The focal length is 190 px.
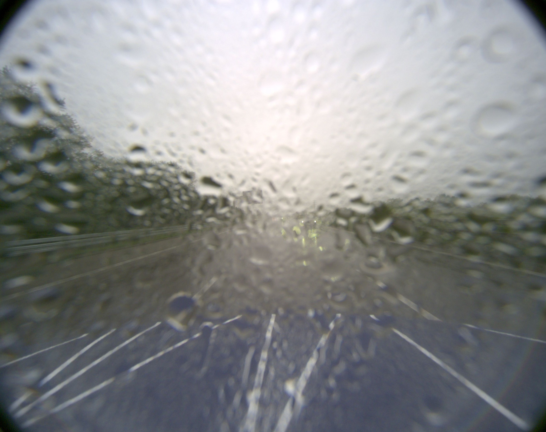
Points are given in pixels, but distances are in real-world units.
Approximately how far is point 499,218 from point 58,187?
26.1m

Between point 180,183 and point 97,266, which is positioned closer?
point 97,266

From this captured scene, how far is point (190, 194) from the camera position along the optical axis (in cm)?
3959

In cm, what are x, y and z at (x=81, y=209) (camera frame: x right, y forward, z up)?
(-1369, 1365, 63)

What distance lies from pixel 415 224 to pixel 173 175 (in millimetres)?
39781

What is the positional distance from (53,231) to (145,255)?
792cm

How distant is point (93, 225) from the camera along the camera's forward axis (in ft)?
44.5

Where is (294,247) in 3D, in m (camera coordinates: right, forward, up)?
(1.02, 9.51, -1.43)

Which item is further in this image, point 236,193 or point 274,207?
point 236,193

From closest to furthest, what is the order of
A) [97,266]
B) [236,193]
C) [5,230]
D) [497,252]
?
[497,252] < [97,266] < [5,230] < [236,193]

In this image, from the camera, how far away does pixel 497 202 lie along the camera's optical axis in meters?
51.8

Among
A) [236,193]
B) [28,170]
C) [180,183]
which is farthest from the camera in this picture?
[236,193]

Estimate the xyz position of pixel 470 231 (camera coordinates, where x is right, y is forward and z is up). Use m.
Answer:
(8.02, 7.84, -0.54)

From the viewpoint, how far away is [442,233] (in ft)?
28.0

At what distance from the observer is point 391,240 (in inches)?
437

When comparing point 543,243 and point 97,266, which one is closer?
point 543,243

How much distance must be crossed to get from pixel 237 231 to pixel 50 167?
1491cm

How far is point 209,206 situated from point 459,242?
6501cm

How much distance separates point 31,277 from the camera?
5952mm

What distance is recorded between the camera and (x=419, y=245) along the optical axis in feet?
30.3

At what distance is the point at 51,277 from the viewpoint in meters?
5.79

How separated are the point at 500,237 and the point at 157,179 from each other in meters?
38.5

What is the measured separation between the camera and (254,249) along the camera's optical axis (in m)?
9.36
